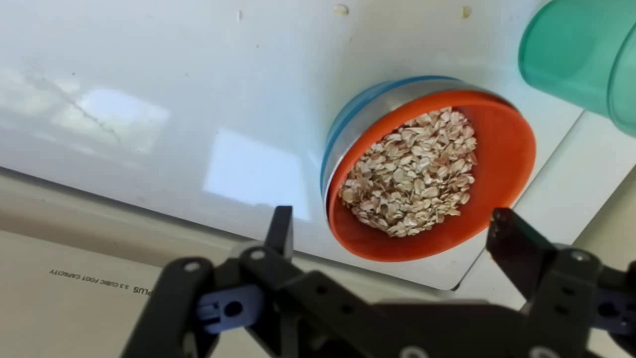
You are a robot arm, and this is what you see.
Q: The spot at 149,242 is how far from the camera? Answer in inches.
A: 10.4 in
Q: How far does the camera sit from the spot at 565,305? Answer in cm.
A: 8.6 cm
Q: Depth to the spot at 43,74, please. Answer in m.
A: 0.207 m
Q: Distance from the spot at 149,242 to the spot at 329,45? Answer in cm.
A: 18.5 cm
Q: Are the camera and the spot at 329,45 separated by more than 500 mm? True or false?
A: false
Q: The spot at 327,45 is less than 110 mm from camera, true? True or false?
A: false
